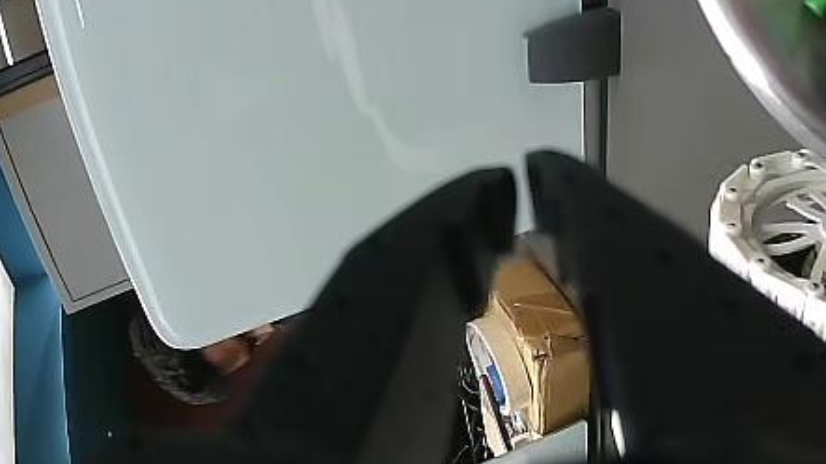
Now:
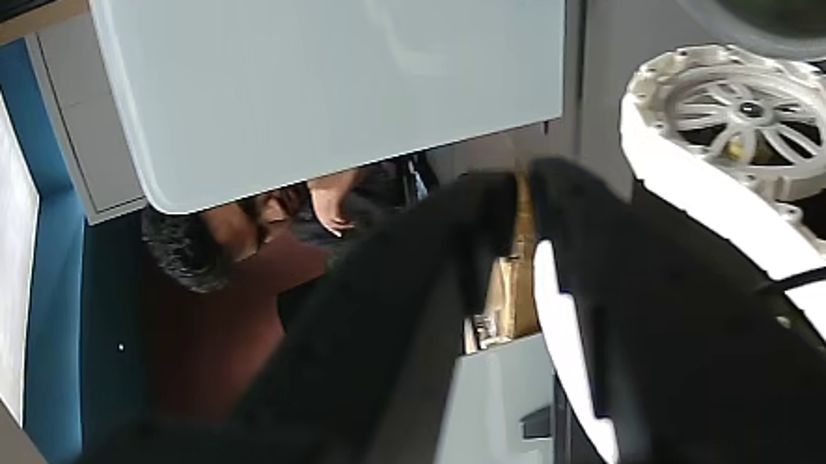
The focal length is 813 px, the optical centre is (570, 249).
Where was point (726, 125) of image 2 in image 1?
[819, 247]
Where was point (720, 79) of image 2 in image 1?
[798, 188]
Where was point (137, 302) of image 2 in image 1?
[121, 391]
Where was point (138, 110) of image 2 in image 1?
[136, 244]
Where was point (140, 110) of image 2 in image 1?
[138, 244]
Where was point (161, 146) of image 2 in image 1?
[164, 280]
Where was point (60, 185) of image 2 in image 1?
[33, 274]
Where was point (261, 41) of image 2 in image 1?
[265, 160]
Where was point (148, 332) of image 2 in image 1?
[135, 420]
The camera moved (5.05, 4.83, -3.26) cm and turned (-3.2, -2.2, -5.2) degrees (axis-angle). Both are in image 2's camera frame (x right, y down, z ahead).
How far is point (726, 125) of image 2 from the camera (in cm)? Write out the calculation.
Same point in image 1: (819, 247)
Lens distortion: too large to triangulate
Depth by eye ≈ 37.3 cm
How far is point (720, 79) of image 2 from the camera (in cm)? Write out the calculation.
Same point in image 1: (798, 188)
Lens distortion: too large to triangulate
Depth by eye ≈ 40.6 cm
